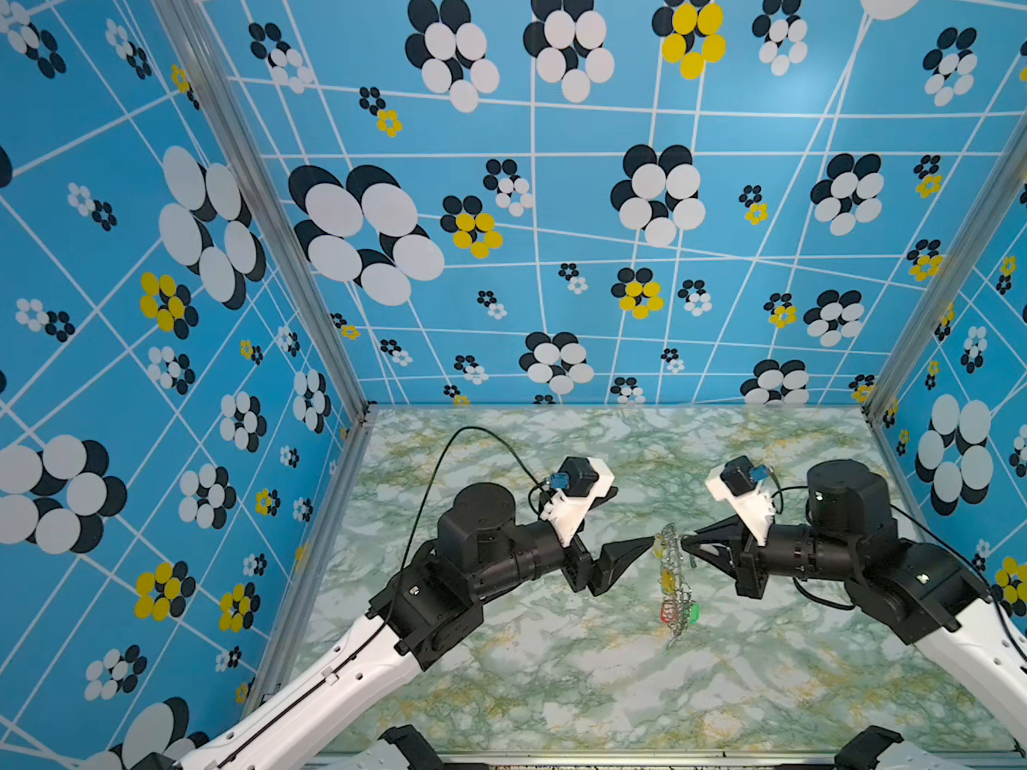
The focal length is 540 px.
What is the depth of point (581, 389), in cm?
124.3
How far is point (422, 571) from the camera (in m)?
0.525
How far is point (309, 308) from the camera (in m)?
1.026
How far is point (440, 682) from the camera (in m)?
0.850
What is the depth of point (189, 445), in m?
0.756
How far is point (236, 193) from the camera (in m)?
0.844
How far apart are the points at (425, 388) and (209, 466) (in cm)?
51.0
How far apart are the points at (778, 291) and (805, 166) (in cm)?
23.1
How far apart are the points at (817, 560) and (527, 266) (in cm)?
73.5
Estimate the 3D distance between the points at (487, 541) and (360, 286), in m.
0.753
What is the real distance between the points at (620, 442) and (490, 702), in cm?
57.8
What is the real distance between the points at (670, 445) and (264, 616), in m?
0.816
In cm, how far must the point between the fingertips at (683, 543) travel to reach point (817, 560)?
15.9
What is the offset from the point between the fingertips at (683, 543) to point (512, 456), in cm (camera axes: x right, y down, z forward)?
-18.9, -10.7, -16.1
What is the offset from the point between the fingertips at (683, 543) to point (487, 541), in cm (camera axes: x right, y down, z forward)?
-20.9, -3.0, -17.6
